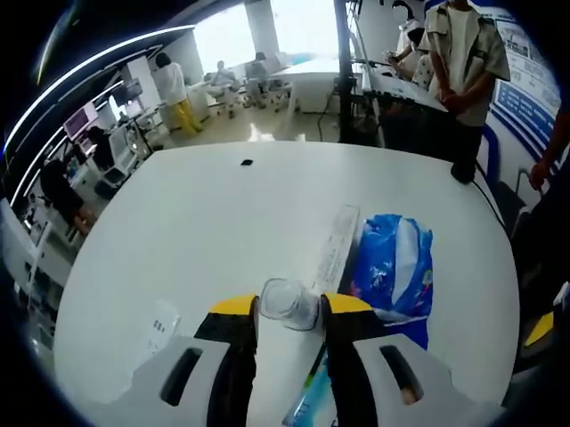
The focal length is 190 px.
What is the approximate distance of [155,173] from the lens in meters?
0.514

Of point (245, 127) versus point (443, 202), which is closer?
point (443, 202)

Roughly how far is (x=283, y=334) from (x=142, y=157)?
3.571 meters

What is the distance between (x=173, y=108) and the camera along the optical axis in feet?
7.578

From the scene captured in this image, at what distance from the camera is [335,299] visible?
0.096 meters

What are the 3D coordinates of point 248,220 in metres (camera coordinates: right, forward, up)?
(-0.074, 0.318, -0.015)

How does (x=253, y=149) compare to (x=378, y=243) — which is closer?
(x=378, y=243)

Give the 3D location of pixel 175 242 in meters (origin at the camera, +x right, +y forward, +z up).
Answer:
(-0.225, 0.307, -0.059)

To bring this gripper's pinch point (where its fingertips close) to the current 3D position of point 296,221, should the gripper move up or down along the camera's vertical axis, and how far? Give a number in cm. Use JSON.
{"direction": "up", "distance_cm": 3.5}

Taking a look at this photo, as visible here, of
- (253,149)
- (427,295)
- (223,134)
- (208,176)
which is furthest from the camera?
(223,134)

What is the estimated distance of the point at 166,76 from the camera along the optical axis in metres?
1.743

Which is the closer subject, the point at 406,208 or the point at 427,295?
the point at 427,295

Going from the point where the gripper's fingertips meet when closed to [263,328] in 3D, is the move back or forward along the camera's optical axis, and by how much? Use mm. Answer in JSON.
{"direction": "forward", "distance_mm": 76}

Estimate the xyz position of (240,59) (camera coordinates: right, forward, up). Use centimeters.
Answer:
(-117.1, 313.1, 350.2)

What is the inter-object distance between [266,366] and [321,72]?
6.090 ft

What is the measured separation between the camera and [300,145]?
1.484ft

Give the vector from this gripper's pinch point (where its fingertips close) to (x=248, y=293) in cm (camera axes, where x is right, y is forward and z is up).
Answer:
(-5.6, 10.9, -6.0)

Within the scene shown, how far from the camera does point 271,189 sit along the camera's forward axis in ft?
1.179

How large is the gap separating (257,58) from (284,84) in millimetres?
1042

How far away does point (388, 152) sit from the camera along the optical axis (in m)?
0.393

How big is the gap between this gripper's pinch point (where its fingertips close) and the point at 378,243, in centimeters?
11.8

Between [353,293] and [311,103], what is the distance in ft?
8.662

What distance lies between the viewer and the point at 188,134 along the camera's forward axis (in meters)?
2.762

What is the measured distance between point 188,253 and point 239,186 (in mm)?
172

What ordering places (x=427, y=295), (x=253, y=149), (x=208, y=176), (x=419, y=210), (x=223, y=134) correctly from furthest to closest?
(x=223, y=134) → (x=253, y=149) → (x=208, y=176) → (x=419, y=210) → (x=427, y=295)

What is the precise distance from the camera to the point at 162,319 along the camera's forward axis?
0.208 m

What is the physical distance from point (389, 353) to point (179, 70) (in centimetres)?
330.9
